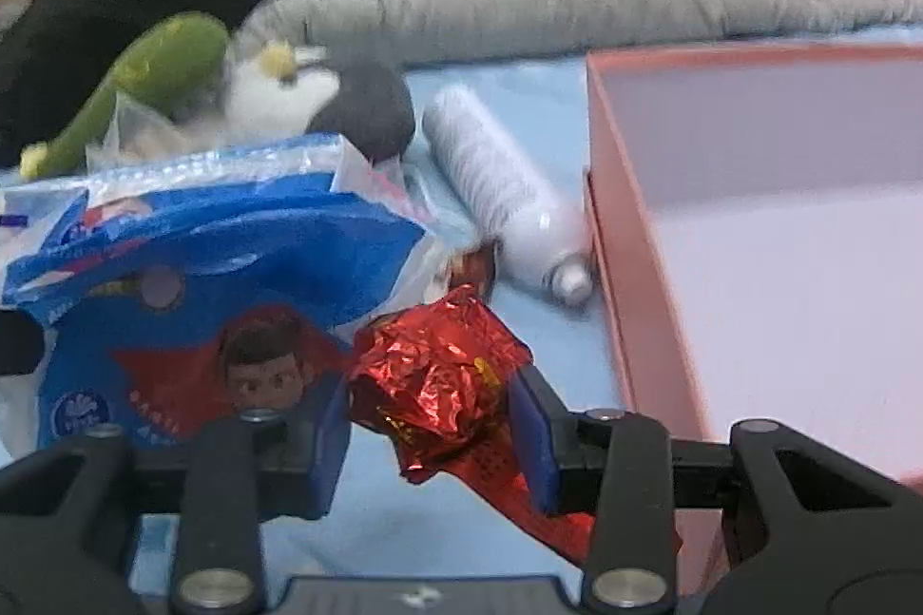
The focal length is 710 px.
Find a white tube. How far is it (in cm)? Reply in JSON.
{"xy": [537, 231], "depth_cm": 41.9}
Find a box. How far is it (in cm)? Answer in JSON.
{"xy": [870, 248], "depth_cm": 41.6}
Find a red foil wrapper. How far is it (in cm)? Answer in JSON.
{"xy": [432, 368], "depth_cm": 14.1}
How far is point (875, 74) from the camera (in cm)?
42.5
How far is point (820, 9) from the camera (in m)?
0.687
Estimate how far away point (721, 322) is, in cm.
38.8
